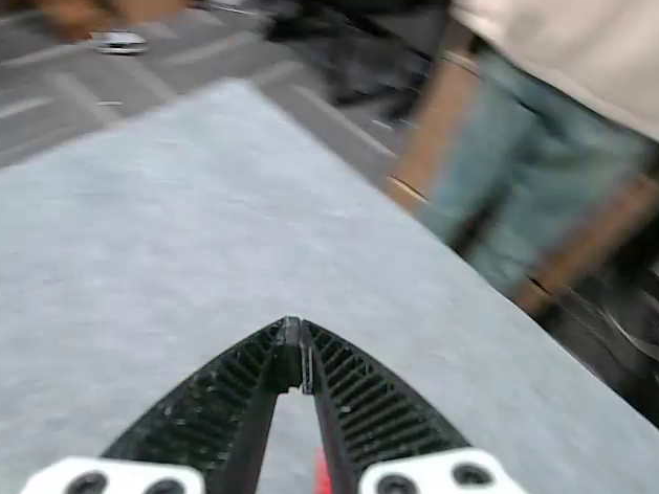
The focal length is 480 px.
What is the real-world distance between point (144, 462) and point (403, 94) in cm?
193.0

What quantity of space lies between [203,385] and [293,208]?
17.61 inches

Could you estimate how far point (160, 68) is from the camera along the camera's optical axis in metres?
1.755

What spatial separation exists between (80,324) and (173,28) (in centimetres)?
183.7

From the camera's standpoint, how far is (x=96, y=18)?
5.706 ft

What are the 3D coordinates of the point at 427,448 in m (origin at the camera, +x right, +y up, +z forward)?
(0.017, -0.035, 0.085)

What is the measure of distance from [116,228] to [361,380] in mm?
423

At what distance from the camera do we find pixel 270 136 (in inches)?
23.79

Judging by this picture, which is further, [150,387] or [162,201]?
[162,201]

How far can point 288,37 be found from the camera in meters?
2.018

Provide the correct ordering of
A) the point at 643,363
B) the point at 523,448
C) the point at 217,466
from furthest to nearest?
the point at 643,363 > the point at 523,448 > the point at 217,466

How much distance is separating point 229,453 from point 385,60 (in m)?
2.138

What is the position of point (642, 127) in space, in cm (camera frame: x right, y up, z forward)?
(47.1, 18.0, 72.9)

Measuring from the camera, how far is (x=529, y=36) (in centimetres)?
77.3

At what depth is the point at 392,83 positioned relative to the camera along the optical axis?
197.1 cm

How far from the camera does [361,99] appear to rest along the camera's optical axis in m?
1.939

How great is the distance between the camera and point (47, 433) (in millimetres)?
347

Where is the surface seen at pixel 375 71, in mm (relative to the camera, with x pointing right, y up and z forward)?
(191, 728, 1980)

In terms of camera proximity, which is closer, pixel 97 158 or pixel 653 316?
pixel 97 158

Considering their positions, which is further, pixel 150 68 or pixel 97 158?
pixel 150 68

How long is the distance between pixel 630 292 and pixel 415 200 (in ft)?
2.791

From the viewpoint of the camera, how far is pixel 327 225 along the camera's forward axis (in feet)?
1.770

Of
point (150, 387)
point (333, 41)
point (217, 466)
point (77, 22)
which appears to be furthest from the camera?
point (333, 41)
